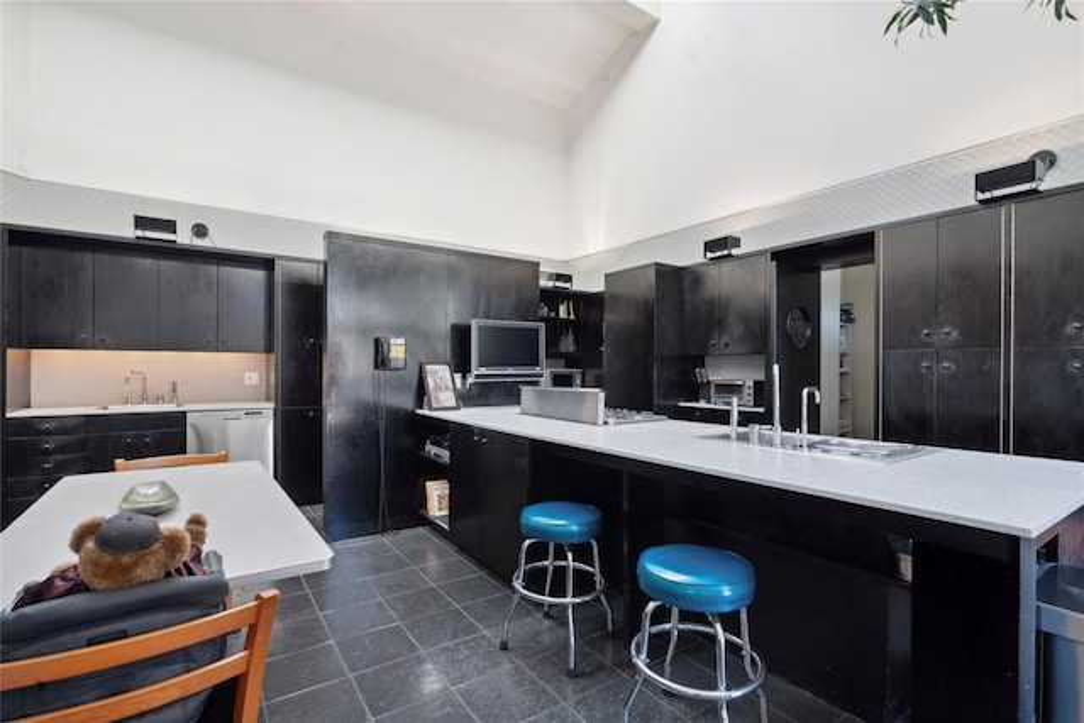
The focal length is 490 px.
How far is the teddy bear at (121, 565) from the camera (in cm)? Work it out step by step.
Opposite edges: (9, 606), (204, 569)
Physical size ≈ 36.7 cm
Size in the image = √((204 − 9)² + (606 − 569)²) = 198 px
Distance from the camera = focal length × physical size ÷ size in the image = 490 × 36.7 ÷ 198 = 90.8 cm
